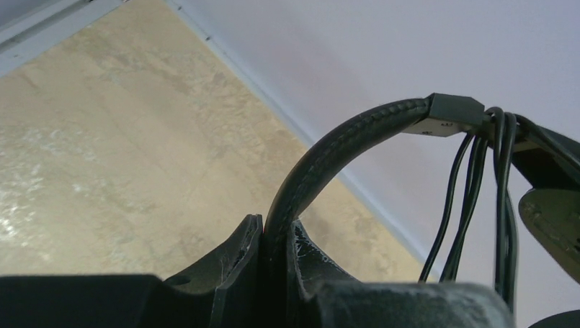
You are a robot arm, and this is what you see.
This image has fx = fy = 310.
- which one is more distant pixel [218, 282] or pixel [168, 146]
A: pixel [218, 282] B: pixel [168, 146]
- B: pixel [168, 146]
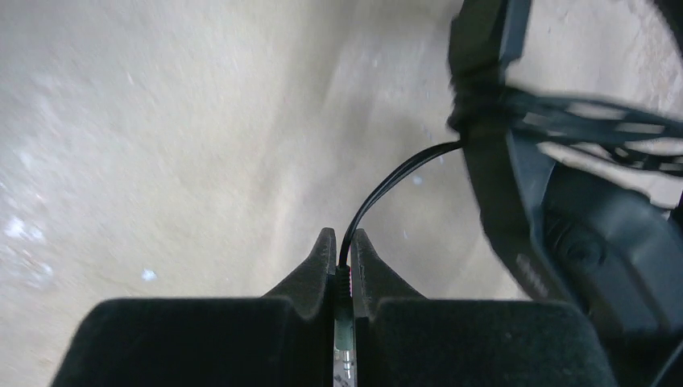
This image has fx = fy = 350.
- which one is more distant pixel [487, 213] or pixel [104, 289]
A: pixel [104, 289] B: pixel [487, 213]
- A: pixel [104, 289]
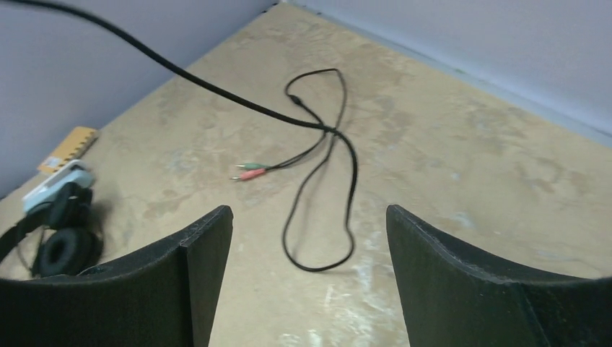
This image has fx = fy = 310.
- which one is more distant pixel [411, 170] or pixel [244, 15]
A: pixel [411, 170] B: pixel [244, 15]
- B: pixel [244, 15]
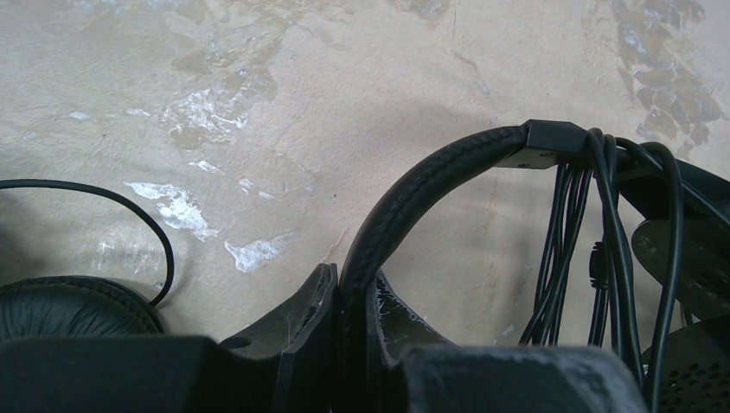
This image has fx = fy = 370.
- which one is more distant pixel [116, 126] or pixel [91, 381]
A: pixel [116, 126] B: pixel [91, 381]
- A: pixel [116, 126]
